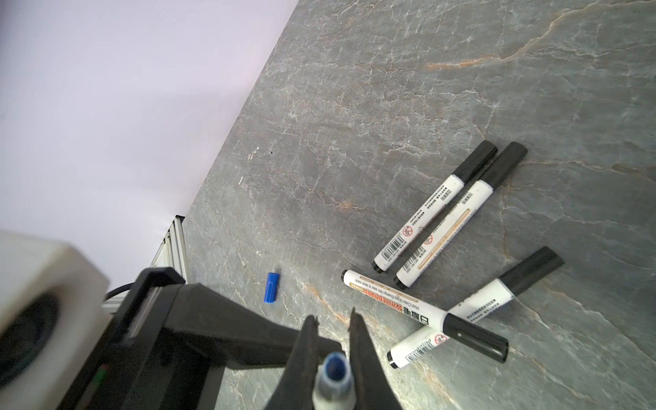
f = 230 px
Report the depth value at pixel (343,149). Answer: Close to 29.4 centimetres.
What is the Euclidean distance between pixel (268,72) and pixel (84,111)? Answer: Around 35.1 centimetres, point to point.
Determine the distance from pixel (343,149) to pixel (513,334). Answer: Around 22.7 centimetres, point to point.
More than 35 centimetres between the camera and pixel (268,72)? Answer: Yes.
